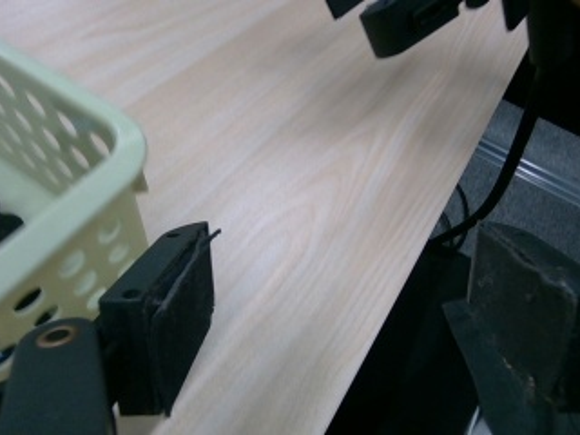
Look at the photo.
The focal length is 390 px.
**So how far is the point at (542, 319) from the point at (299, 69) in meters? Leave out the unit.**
0.25

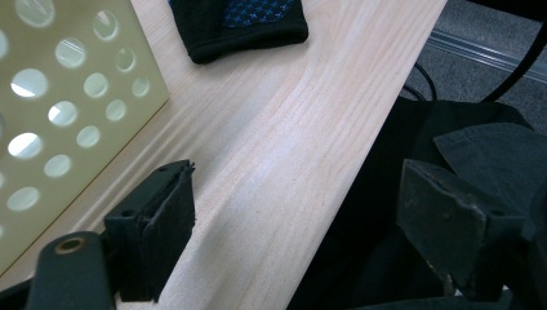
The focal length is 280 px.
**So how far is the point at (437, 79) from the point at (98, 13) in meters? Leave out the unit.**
1.30

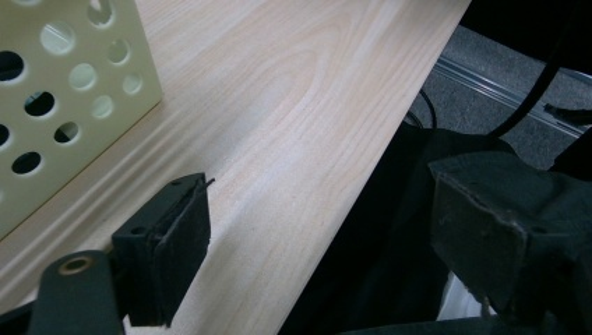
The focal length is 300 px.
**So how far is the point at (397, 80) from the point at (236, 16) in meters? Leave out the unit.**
0.10

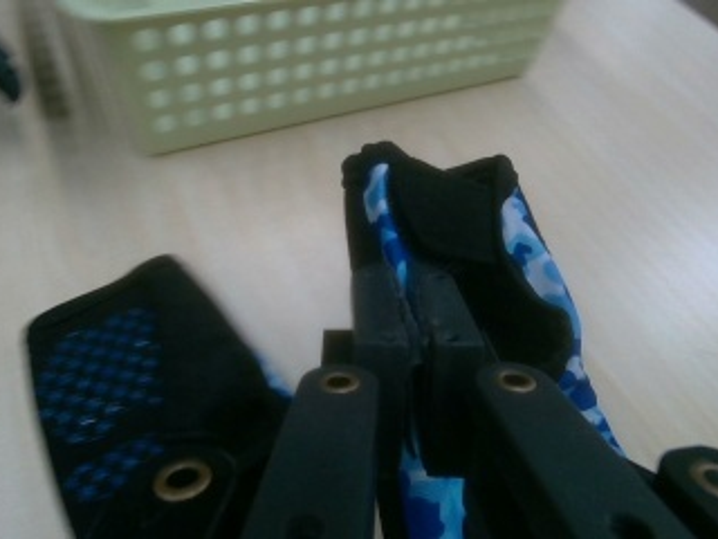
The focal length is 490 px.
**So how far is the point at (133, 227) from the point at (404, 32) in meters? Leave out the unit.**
0.18

